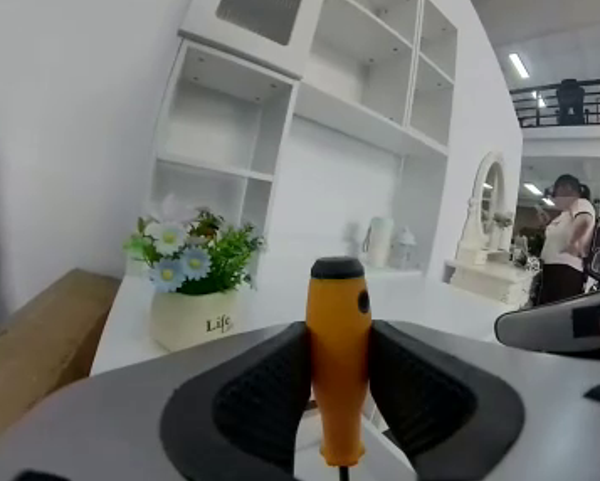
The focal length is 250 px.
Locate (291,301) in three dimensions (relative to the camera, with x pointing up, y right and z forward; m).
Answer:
(-0.127, -0.019, 0.532)

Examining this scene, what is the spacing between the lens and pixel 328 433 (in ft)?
0.387

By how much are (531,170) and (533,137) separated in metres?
0.858

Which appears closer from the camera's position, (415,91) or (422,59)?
(422,59)

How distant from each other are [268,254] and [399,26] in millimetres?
1010

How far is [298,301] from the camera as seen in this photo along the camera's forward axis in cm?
53.7

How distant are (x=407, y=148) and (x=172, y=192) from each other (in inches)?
33.89

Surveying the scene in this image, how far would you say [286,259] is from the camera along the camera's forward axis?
2.817 ft

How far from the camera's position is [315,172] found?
35.26 inches

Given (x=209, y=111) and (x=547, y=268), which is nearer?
(x=209, y=111)

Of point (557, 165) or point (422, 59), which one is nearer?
point (422, 59)

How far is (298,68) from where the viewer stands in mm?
515

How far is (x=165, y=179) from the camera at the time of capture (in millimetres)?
674

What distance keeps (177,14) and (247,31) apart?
321 mm

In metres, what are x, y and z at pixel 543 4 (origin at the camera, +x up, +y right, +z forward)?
(3.971, 4.091, 1.956)

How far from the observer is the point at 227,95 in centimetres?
69.0

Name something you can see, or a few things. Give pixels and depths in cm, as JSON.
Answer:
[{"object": "screwdriver", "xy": [336, 348], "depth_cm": 10.5}]

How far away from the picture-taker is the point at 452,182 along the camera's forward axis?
131.6 centimetres
